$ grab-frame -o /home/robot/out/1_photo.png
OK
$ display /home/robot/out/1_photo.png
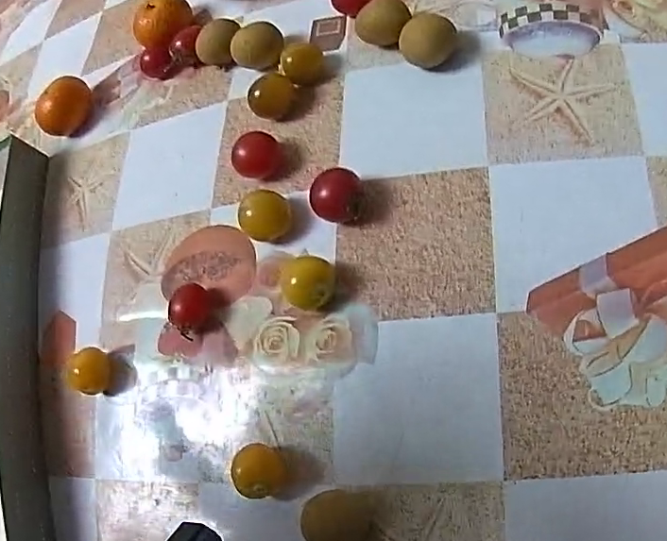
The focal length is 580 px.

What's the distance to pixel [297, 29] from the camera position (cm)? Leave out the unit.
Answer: 30.1
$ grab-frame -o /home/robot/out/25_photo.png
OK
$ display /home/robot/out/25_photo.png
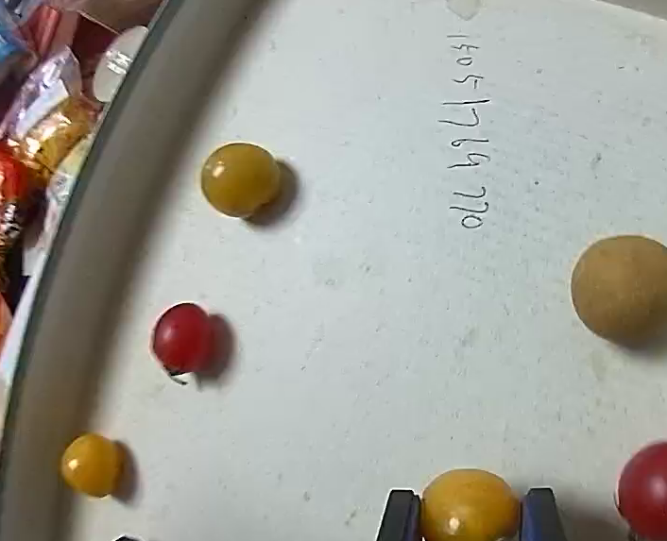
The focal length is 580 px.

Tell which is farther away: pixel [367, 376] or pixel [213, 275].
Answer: pixel [213, 275]
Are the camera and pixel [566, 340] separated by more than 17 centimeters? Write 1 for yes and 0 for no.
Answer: 0
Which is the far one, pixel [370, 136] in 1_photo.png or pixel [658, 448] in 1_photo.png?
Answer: pixel [370, 136] in 1_photo.png
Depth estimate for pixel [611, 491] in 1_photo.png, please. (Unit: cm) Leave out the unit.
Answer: 17.8
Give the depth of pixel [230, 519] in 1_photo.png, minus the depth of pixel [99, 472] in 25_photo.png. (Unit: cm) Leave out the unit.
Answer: 4.7
